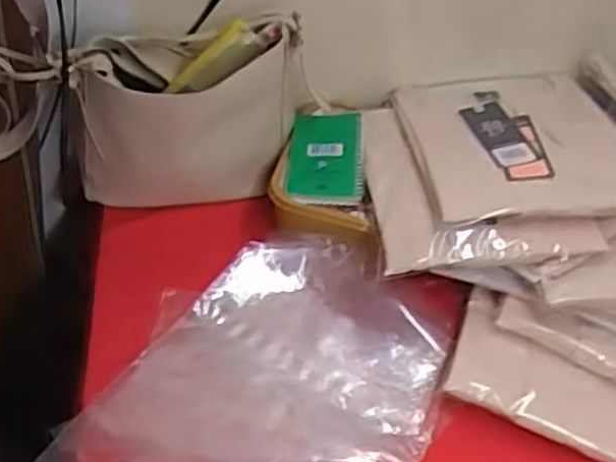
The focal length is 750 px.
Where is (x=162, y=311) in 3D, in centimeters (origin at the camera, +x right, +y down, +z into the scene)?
(-15.5, 8.6, 78.4)

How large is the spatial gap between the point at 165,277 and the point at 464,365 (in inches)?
12.45

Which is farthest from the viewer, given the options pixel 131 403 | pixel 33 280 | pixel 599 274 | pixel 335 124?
pixel 33 280

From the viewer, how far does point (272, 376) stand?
73.7cm

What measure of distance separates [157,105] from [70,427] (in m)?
0.319

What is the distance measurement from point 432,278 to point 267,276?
6.93 inches

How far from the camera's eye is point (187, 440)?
0.678 metres

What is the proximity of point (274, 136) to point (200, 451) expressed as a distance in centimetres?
36.6

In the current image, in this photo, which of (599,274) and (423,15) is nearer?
(599,274)

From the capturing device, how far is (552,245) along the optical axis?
762mm

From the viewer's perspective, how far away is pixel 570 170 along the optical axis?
2.638ft

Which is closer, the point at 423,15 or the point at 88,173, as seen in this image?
the point at 88,173

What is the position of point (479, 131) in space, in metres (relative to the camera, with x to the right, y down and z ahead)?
(0.187, -0.112, 0.870)

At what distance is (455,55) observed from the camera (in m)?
1.117

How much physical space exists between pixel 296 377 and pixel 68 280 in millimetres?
442

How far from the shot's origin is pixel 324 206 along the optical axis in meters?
0.823

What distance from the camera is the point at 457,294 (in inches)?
32.69

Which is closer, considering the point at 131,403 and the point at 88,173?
the point at 131,403

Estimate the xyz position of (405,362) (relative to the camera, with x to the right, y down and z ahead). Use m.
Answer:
(0.093, 0.128, 0.761)

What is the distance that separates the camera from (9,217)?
94.9 centimetres

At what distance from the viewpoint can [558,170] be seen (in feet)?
2.633

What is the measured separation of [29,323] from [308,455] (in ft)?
1.835

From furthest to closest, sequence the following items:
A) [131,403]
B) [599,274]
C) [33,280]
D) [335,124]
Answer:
1. [33,280]
2. [335,124]
3. [599,274]
4. [131,403]
